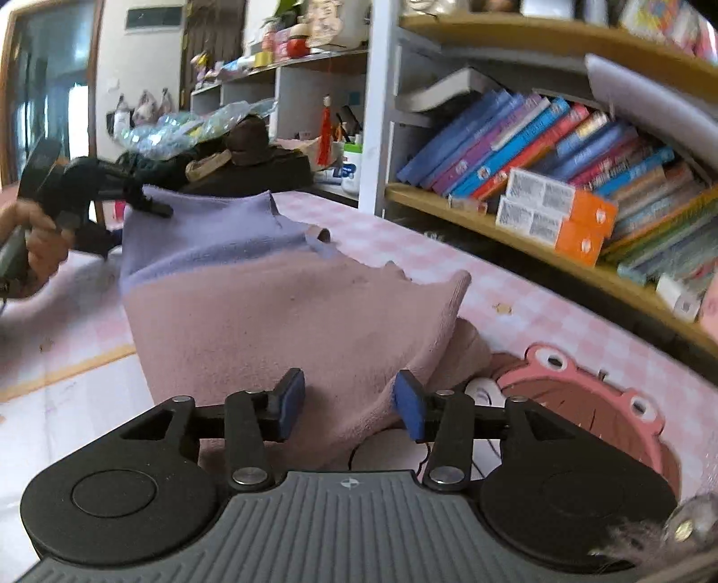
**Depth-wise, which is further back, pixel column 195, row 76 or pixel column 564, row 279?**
pixel column 195, row 76

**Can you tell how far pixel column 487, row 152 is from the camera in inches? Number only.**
16.5

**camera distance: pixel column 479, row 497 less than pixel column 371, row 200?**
yes

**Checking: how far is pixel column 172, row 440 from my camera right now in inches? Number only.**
2.5

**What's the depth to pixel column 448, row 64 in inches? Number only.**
19.0

